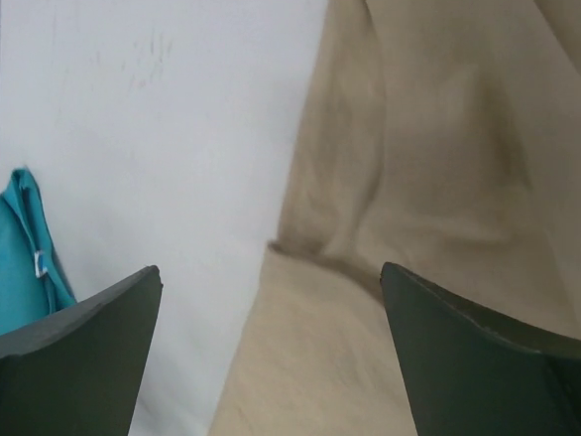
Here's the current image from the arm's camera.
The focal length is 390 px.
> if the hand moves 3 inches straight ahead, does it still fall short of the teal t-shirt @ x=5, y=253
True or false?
True
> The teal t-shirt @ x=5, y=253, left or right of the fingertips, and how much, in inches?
Left by 11.8 inches
